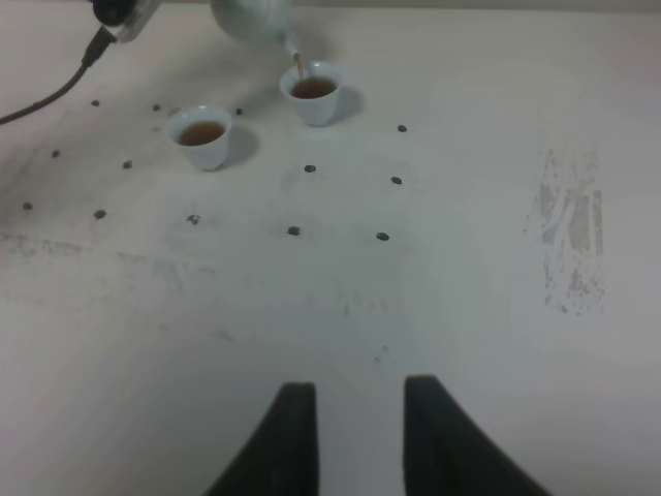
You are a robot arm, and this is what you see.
line length the surface at [395, 406] to the surface at [175, 289] (centimeters) = 19.1
true distance the surface at [565, 221] to the surface at [611, 264] (centimeters) = 4.9
true distance the surface at [636, 24] to the surface at [406, 158] (centimeters) = 31.2
measured depth of the surface at [175, 289] (centimeters) = 47.9
farther of the surface at [406, 158] and the surface at [636, 24] = surface at [636, 24]
the surface at [611, 264] z-depth (centimeters) = 46.0
camera-to-surface at [395, 406] distance (centimeters) = 40.0
sensor-to-surface at [214, 124] distance (centimeters) = 55.5
